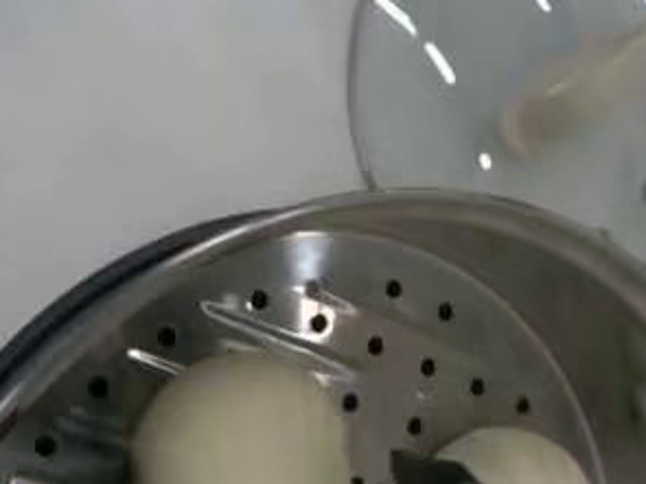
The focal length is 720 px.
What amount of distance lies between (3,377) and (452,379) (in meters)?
0.173

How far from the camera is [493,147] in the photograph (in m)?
0.486

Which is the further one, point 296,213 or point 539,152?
point 539,152

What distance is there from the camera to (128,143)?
384 millimetres

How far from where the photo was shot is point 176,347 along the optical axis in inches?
9.34

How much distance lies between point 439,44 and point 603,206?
163 millimetres

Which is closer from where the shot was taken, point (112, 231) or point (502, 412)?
point (502, 412)

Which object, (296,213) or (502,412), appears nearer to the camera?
(296,213)

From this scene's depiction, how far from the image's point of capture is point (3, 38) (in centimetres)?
36.0

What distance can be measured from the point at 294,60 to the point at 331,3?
0.043m

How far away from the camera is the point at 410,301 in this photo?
0.280 m

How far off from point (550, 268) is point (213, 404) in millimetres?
121

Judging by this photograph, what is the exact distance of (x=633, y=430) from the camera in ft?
0.960

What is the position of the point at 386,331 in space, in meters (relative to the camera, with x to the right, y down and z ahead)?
(0.023, 0.034, 0.275)

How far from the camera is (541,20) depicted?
509mm

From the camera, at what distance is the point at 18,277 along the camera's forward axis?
1.161ft

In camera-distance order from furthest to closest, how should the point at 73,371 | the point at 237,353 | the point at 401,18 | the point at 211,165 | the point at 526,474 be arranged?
1. the point at 401,18
2. the point at 211,165
3. the point at 526,474
4. the point at 237,353
5. the point at 73,371

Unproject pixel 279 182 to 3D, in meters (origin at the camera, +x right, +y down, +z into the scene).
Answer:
(-0.026, -0.033, 0.421)

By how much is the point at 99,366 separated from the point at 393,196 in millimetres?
108

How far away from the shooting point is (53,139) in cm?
36.7

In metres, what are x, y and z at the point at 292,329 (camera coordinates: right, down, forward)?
(-0.011, 0.031, 0.257)

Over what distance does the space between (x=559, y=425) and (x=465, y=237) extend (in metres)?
0.104

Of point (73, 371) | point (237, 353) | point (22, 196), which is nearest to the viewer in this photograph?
point (73, 371)
